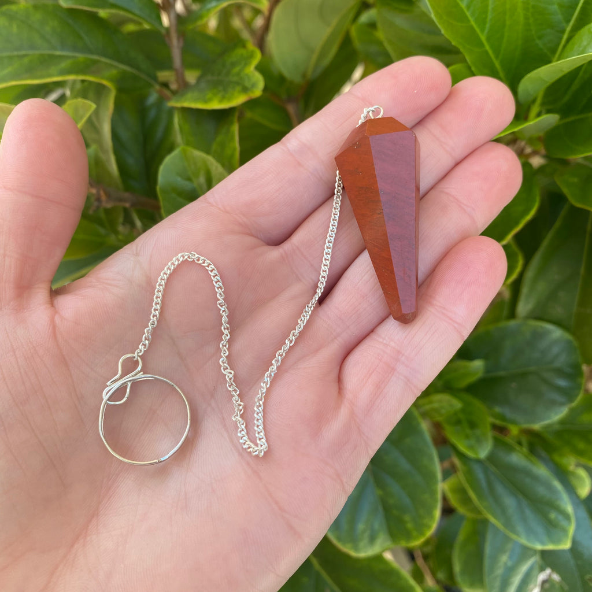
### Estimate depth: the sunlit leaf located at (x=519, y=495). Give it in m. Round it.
0.21 metres.

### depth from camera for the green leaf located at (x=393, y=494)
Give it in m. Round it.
0.20 metres.

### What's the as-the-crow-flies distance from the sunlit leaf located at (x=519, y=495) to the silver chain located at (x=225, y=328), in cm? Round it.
10 centimetres.

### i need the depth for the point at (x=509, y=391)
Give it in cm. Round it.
22 centimetres.

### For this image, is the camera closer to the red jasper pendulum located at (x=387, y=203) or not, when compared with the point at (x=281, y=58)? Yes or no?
Yes.

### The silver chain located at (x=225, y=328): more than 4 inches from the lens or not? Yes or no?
Yes.

